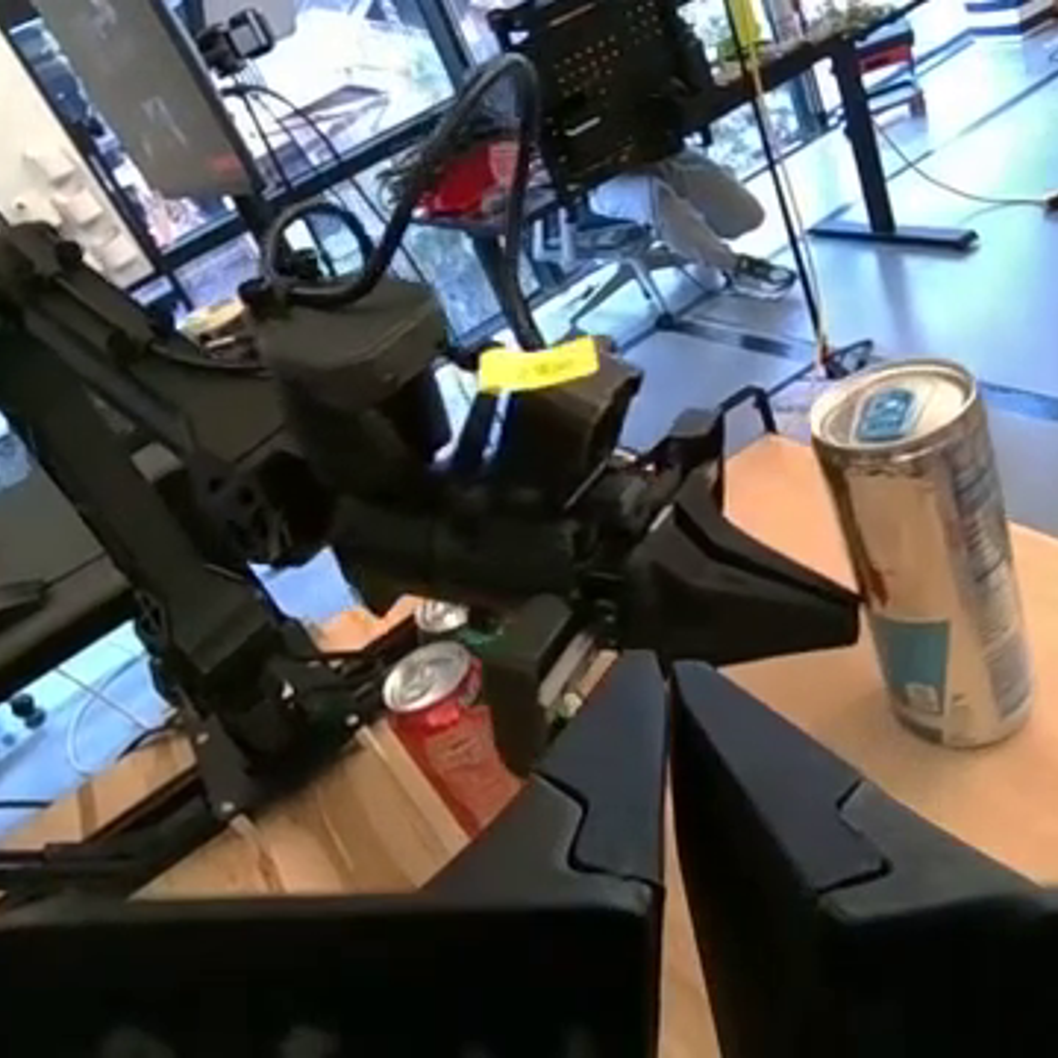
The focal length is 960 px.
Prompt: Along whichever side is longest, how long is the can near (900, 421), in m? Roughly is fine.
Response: 0.14 metres

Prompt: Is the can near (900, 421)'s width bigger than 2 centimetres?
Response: yes

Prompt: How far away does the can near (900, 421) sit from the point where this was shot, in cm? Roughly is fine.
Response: 29 centimetres

